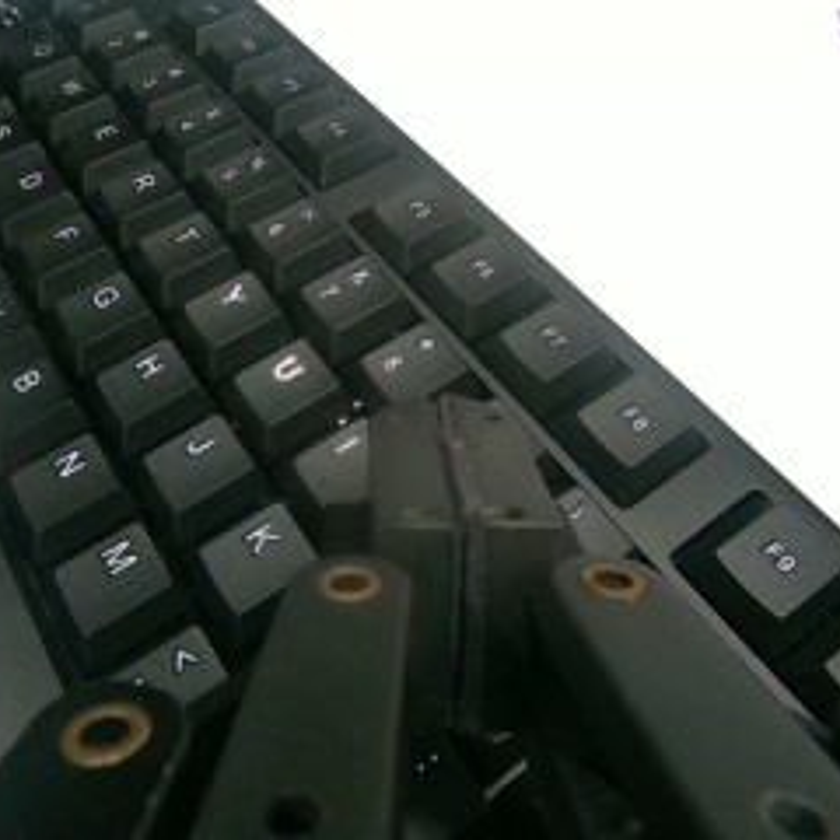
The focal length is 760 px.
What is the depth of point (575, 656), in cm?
6.4
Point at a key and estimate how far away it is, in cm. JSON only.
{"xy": [201, 481], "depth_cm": 11.6}
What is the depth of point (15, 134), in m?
0.162
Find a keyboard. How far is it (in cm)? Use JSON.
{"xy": [124, 264], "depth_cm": 14.7}
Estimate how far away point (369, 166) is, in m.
0.157
